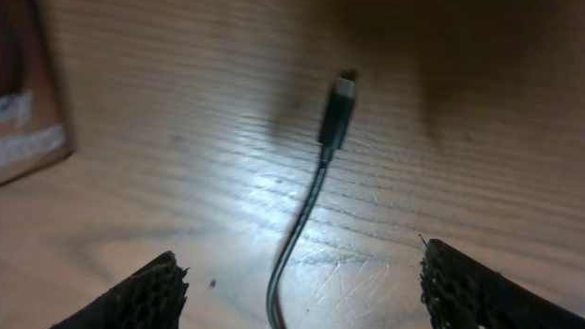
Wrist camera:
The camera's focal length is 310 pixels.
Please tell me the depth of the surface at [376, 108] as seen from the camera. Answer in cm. ~13.7 centimetres
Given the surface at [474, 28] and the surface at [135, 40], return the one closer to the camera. the surface at [474, 28]
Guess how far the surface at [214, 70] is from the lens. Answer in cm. ~14.2 centimetres
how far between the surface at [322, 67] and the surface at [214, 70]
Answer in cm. ~5.0 centimetres
